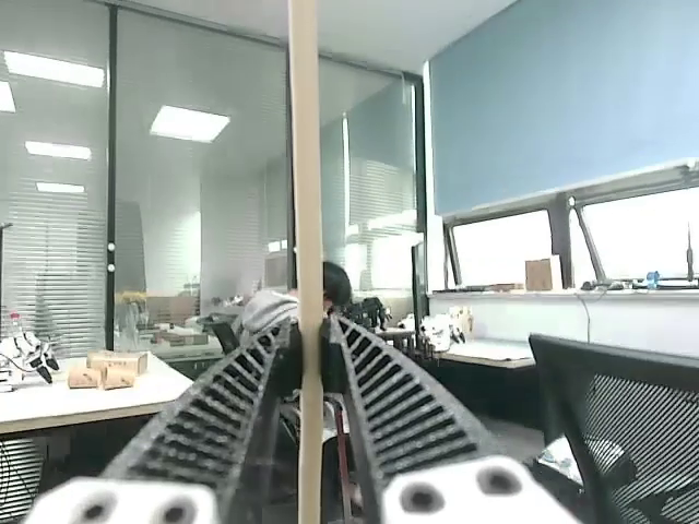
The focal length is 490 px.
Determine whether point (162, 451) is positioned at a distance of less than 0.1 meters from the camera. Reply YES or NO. YES
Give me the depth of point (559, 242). Roughly 2.18 meters from the viewpoint.
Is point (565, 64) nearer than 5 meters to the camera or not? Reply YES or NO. YES
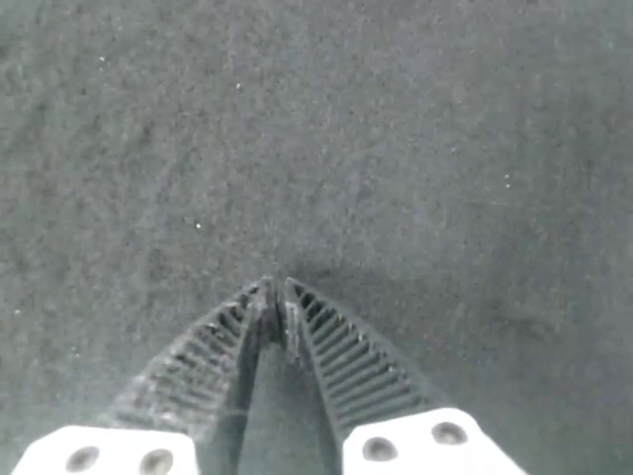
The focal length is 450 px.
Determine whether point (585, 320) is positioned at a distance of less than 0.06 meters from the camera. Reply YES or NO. NO
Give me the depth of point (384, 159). Roughly 0.15 meters from the viewpoint.
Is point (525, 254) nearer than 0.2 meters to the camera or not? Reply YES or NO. YES
